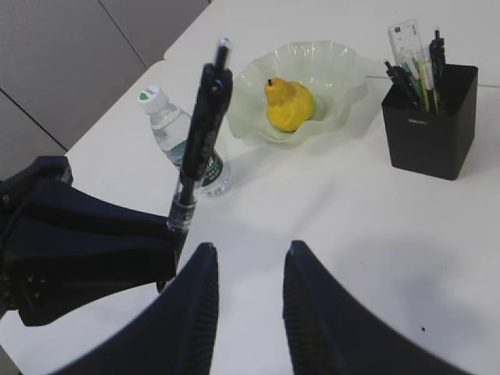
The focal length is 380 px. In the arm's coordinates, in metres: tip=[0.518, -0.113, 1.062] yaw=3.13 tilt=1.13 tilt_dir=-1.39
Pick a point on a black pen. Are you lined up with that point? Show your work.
Black pen: at (396, 73)
Where the gripper would land if it went straight down: below the image
Error right in the image ≈ 0.099 m
Error up in the image ≈ 0.284 m
Image right, in the arm's axes = (cos(yaw), sin(yaw)) = (cos(3.13), sin(3.13)) = (-1.000, 0.012)
Image up, in the arm's axes = (-sin(yaw), cos(yaw)) = (-0.012, -1.000)
Move = error right * image right + error up * image up = 0.099 * (-1.000, 0.012) + 0.284 * (-0.012, -1.000) = (-0.102, -0.283) m
Goal = tip + move = (0.518, -0.113) + (-0.102, -0.283) = (0.416, -0.396) m
Distance to move = sqrt((-0.102)^2 + (-0.283)^2) = 0.301 m
Lined up (within 0.02 m)? 0.301 >= 0.02, so no
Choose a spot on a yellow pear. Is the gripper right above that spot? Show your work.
Yellow pear: at (291, 101)
Where the gripper would land if it went straight down: below the image
Error right in the image ≈ -0.032 m
Error up in the image ≈ 0.363 m
Image right, in the arm's axes = (cos(yaw), sin(yaw)) = (cos(3.13), sin(3.13)) = (-1.000, 0.012)
Image up, in the arm's axes = (-sin(yaw), cos(yaw)) = (-0.012, -1.000)
Move = error right * image right + error up * image up = -0.032 * (-1.000, 0.012) + 0.363 * (-0.012, -1.000) = (0.028, -0.363) m
Goal = tip + move = (0.518, -0.113) + (0.028, -0.363) = (0.546, -0.476) m
Distance to move = sqrt(0.028^2 + (-0.363)^2) = 0.364 m
Lined up (within 0.02 m)? 0.364 >= 0.02, so no
